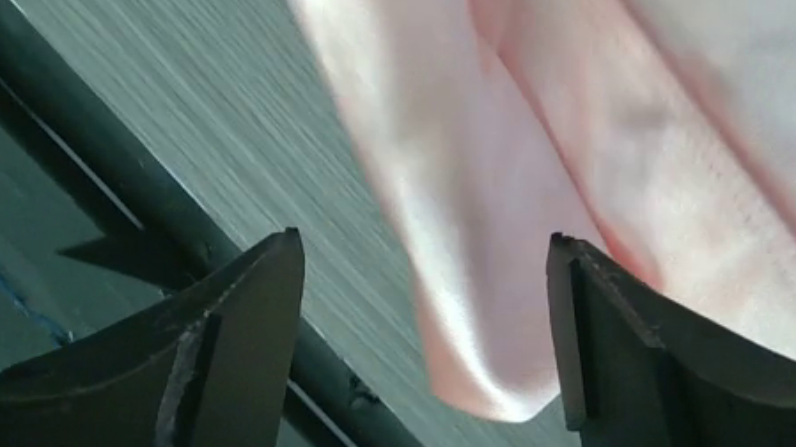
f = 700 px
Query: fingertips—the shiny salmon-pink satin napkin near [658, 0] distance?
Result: Around 3.2 in, I'd say.
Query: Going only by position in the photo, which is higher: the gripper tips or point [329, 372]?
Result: In the photo, the gripper tips appear higher than point [329, 372].
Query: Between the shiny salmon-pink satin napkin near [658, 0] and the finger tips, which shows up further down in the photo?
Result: The finger tips are further down in the photo.
